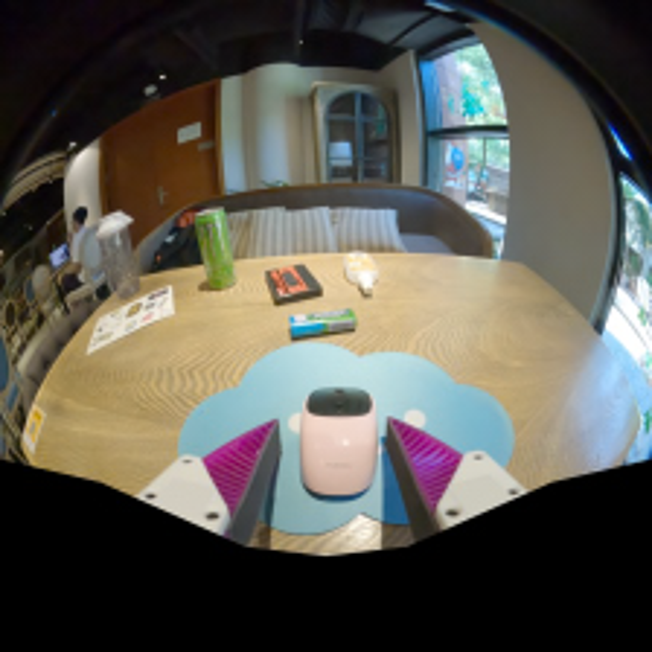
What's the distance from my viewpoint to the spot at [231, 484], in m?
0.082 meters
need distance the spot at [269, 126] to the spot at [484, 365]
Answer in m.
2.994 meters
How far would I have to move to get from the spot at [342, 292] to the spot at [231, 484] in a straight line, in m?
0.369 meters
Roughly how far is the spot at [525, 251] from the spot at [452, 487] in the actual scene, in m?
1.302 meters
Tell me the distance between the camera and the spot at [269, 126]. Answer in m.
2.090 meters
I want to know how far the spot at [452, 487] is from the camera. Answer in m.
0.072 meters
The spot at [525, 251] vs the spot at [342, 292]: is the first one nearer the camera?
Nope
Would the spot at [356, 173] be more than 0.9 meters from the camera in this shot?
Yep
